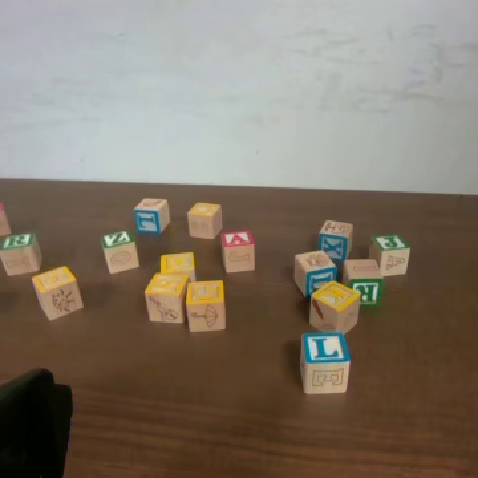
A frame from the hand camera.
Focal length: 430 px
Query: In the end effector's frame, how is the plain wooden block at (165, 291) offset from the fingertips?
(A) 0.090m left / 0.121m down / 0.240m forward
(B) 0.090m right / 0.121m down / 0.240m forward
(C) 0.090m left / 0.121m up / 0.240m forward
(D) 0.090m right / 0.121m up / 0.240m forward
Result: A
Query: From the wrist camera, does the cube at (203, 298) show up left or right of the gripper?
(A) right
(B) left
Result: B
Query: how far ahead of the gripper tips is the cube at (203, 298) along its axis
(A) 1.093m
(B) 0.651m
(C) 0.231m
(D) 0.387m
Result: C
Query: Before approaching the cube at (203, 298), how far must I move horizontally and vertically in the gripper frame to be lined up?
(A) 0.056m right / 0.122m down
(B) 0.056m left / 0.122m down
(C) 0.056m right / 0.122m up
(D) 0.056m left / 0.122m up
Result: B
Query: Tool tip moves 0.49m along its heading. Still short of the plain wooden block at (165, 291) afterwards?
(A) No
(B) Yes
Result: A
